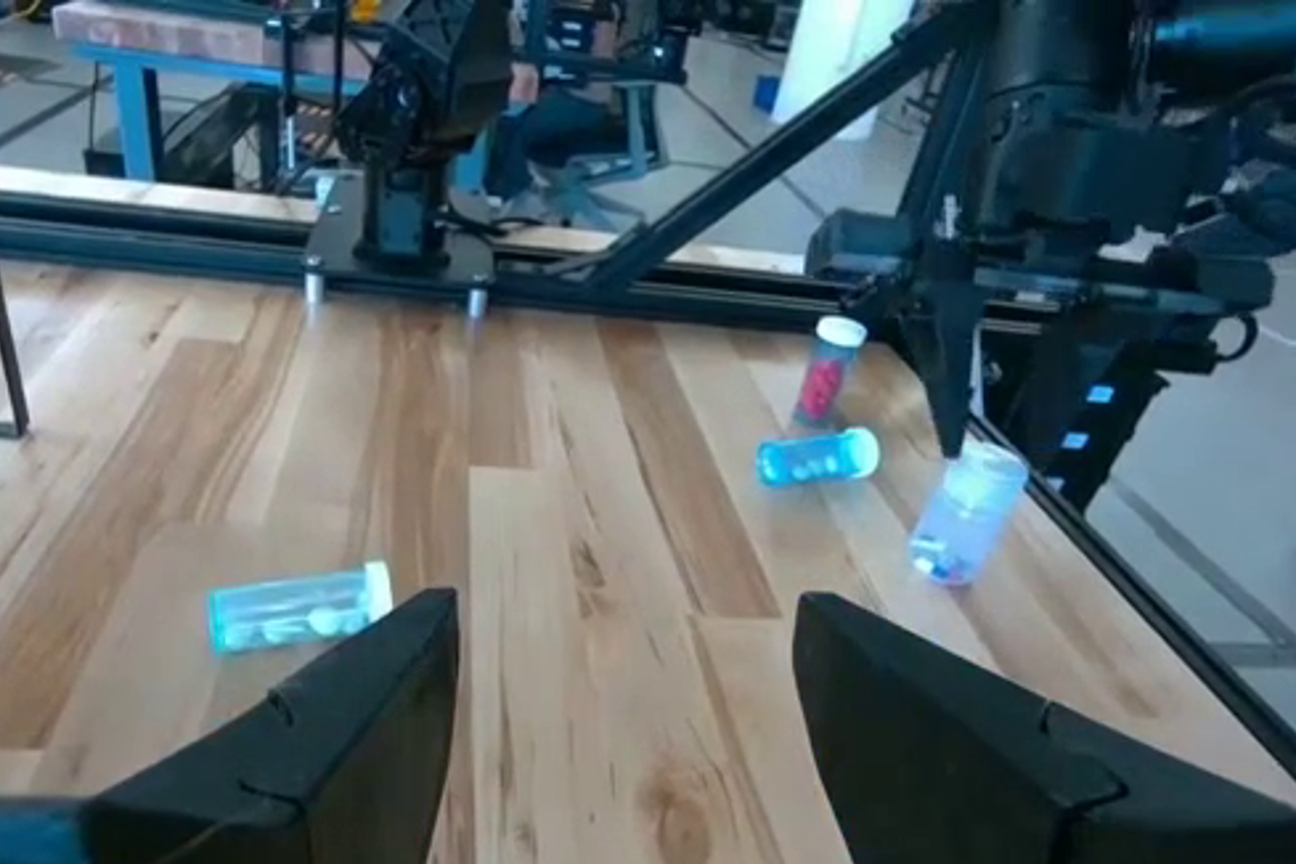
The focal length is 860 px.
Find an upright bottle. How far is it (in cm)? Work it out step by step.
Location: (963, 512)
Edge pixels: (933, 580), (998, 449)
Apparent span = √((998 − 933)² + (580 − 449)²) = 146 px
Actual span ≈ 6.8 cm
Distance = focal length × actual span / apparent span = 860 × 6.8 / 146 = 40.1 cm
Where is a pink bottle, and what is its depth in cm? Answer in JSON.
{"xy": [830, 375], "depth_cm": 49.5}
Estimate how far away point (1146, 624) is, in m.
0.399
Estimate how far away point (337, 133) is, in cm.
55.2
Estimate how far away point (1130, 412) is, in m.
0.682
